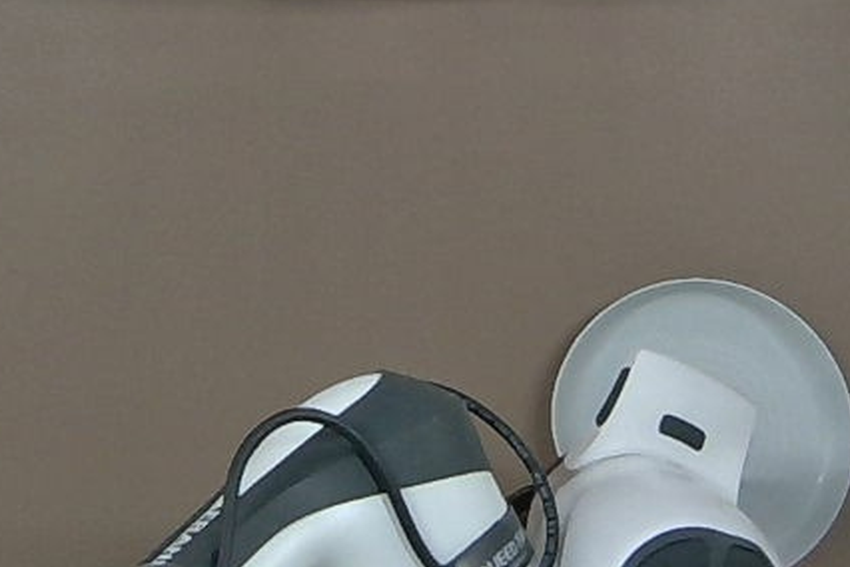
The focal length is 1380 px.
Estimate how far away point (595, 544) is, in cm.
50.8
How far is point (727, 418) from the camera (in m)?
0.640
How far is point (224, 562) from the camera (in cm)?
47.7
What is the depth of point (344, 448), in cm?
51.6
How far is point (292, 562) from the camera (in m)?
0.494
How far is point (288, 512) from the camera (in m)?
0.499
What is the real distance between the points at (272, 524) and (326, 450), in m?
0.035
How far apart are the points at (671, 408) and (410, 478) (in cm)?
16.8
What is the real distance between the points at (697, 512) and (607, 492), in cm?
5.3
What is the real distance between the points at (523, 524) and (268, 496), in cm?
26.0
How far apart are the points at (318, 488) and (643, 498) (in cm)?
12.3
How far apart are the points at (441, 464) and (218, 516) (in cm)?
8.7
